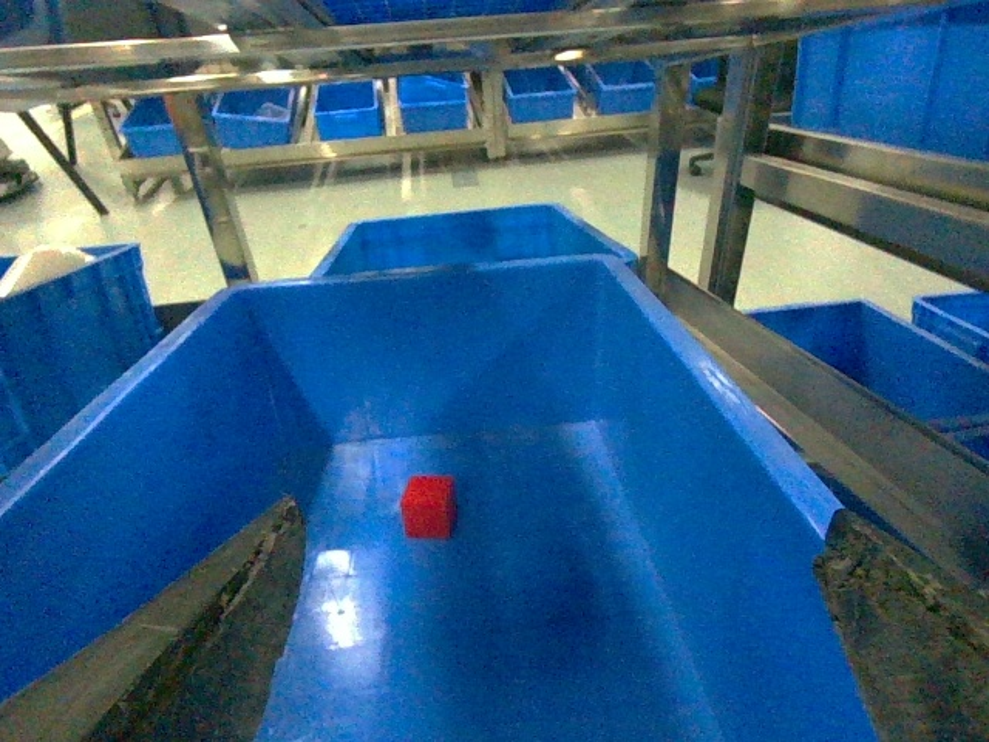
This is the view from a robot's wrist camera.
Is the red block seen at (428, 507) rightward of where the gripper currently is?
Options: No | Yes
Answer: No
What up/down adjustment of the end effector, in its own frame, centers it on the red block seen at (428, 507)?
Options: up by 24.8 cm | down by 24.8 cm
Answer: down by 24.8 cm
